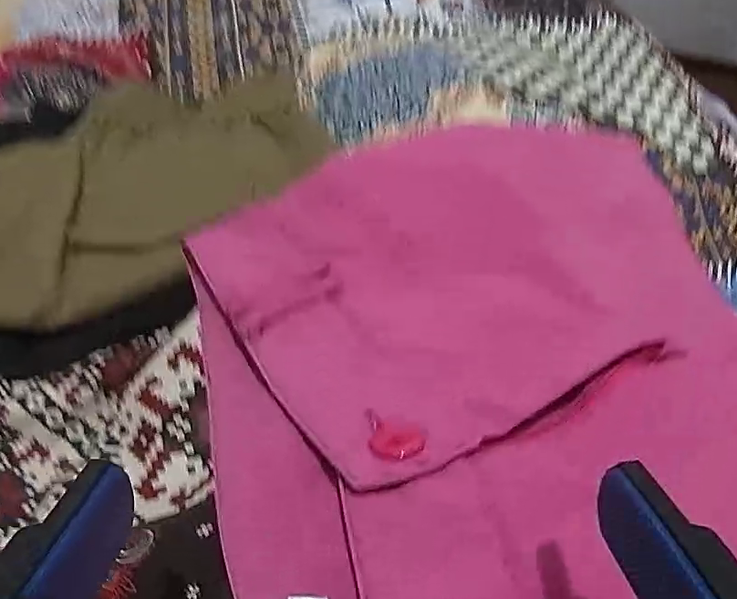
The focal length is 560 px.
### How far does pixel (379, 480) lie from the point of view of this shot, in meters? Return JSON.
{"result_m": 0.155}

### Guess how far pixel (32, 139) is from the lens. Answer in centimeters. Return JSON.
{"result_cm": 36.5}

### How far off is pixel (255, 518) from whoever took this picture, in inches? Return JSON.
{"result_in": 6.3}

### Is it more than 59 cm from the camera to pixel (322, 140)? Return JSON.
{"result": false}

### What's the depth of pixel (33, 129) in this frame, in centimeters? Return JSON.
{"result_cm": 37.6}

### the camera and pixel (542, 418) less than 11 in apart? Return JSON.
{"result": true}

